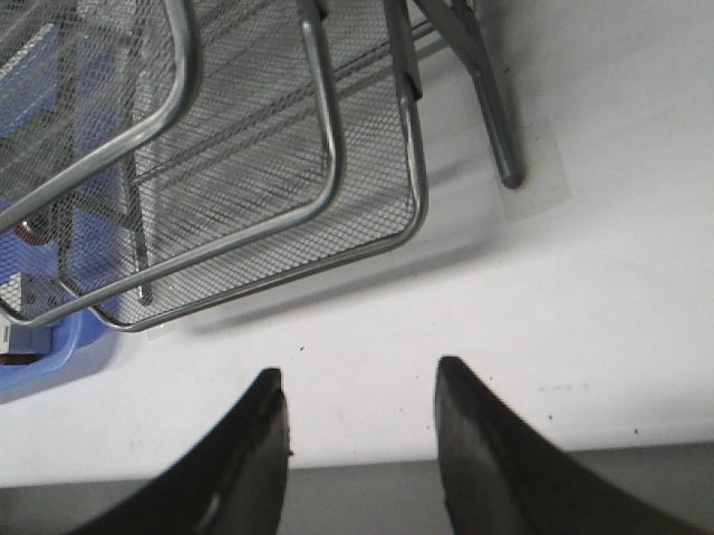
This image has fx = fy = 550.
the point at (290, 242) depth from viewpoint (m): 0.296
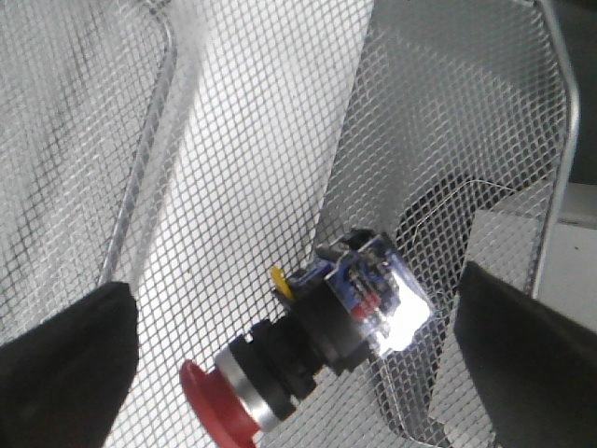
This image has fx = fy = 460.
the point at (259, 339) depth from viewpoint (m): 0.144
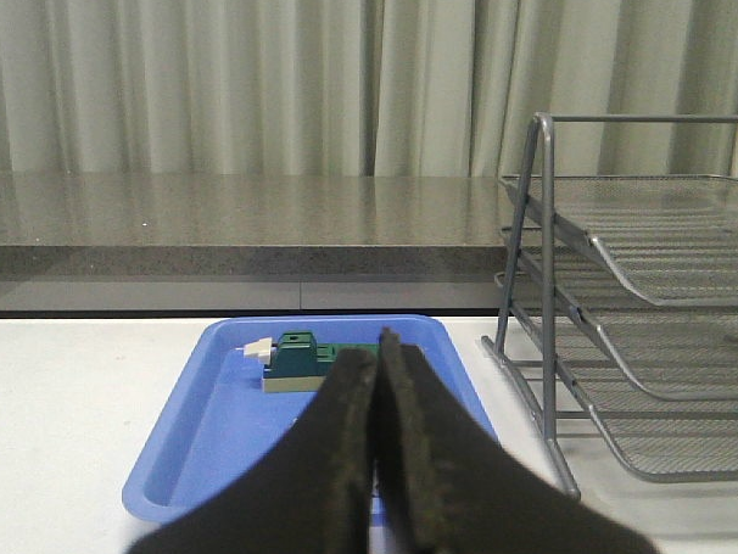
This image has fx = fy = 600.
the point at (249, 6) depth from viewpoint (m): 1.277
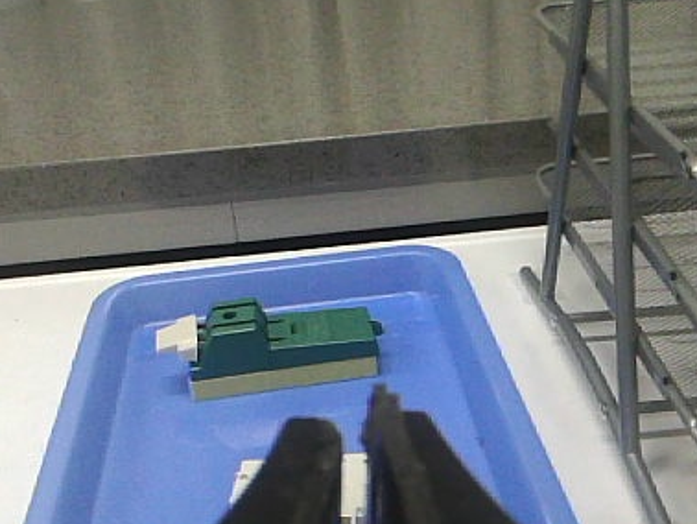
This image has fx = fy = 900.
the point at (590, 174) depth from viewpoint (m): 0.508
